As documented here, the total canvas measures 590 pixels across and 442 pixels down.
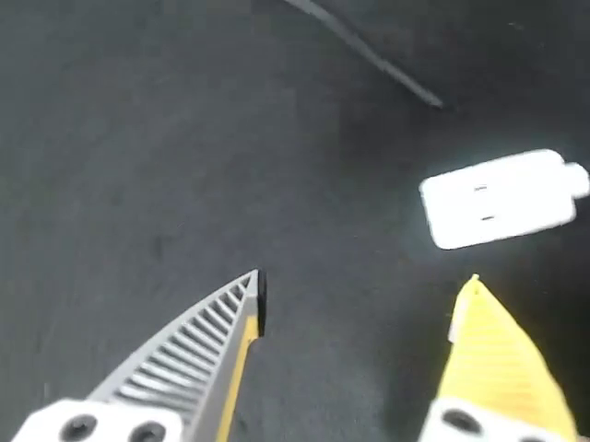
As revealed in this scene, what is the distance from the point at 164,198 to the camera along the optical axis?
0.699 ft

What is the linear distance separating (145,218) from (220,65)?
86 mm

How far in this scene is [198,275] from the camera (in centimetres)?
21.1

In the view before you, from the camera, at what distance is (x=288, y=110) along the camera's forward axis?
19.6 cm

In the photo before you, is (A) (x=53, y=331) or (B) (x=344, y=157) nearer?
(B) (x=344, y=157)

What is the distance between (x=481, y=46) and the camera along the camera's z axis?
0.582 ft

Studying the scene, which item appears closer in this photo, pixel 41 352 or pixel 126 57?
pixel 126 57

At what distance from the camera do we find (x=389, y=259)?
0.619 feet

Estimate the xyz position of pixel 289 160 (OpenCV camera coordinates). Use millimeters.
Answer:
(2, -26, 197)

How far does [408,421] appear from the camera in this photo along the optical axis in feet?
0.62

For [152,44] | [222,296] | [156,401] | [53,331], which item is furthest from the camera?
[53,331]

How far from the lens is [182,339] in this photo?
9.7 centimetres

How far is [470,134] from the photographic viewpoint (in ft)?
0.59

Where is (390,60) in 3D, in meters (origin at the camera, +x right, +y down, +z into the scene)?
(0.046, -0.069, 0.185)

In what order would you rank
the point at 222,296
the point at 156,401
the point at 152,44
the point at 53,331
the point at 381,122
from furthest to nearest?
the point at 53,331 → the point at 152,44 → the point at 381,122 → the point at 222,296 → the point at 156,401

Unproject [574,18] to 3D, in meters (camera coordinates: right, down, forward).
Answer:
(0.118, -0.080, 0.169)

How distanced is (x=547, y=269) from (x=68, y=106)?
24.3cm

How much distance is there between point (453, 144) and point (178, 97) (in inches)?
5.17

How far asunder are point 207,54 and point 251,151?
0.170 ft

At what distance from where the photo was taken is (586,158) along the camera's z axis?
170 mm

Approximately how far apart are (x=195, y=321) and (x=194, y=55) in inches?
5.85
